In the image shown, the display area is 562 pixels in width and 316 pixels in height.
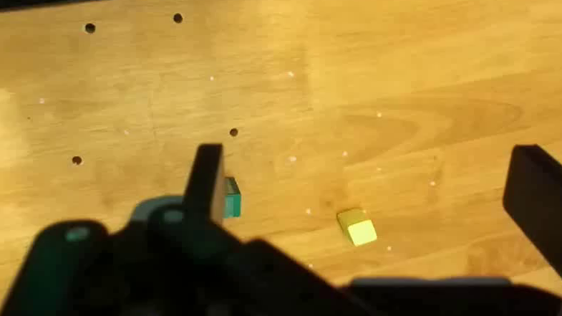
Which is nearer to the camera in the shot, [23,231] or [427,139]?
[23,231]

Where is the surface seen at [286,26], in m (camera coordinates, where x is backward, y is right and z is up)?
(-0.523, 0.005, 0.133)

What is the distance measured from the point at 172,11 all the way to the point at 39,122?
0.164m

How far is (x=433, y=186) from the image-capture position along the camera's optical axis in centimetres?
64.5

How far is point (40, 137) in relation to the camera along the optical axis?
503mm

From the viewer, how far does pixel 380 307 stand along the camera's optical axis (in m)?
0.092

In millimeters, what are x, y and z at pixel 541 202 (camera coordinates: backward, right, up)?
(-144, 70, -12)

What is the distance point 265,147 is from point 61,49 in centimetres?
22.5

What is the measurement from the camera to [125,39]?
0.488 m

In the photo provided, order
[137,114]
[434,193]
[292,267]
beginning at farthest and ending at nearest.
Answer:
[434,193] → [137,114] → [292,267]

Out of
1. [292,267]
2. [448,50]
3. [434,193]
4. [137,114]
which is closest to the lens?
[292,267]

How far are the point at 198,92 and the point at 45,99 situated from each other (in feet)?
0.471

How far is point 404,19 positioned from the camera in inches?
21.75

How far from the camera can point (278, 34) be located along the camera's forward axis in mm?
523

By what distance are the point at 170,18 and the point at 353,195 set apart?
0.289 m

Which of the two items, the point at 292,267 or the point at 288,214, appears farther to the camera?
the point at 288,214

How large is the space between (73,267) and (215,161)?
0.051m

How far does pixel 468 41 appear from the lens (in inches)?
22.94

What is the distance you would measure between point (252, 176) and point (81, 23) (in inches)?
9.20

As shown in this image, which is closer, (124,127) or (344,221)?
(124,127)

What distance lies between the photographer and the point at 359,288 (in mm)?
99

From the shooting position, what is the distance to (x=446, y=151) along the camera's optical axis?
2.070ft

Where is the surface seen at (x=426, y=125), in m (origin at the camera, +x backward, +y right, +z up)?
(-0.609, 0.168, 0.039)
